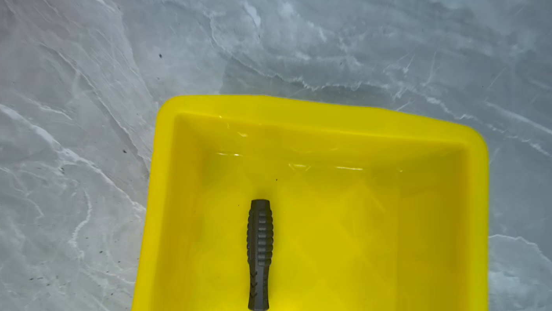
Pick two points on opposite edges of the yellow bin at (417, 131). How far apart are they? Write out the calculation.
Actual span ≈ 17.7 cm
Opposite edges: (139, 262), (486, 263)
Span in the image = √((486 - 139)² + (263 - 262)²) = 347 px
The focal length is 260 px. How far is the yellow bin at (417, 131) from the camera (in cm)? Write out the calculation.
Depth = focal length × actual span / span in the image = 260 × 17.7 / 347 = 13.3 cm
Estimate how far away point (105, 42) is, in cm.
23.3
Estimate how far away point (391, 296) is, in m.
0.197
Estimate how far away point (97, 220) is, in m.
0.213
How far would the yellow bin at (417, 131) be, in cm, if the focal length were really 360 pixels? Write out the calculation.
Depth = focal length × actual span / span in the image = 360 × 17.7 / 347 = 18.4 cm
